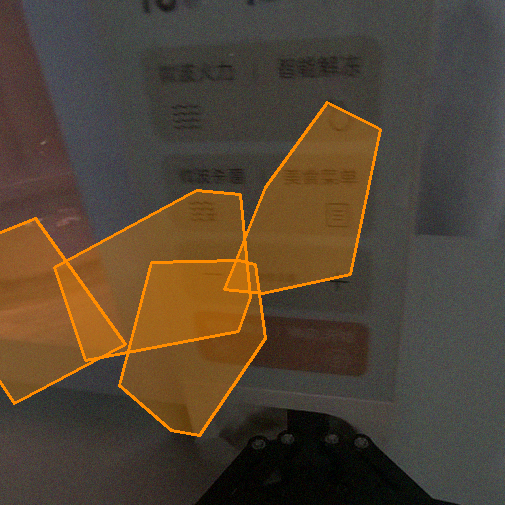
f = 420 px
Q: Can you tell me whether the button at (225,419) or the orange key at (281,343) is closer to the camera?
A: the orange key
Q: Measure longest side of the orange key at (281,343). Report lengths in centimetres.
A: approximately 5.8 centimetres
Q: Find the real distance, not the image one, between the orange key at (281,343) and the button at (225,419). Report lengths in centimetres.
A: approximately 5.0 centimetres
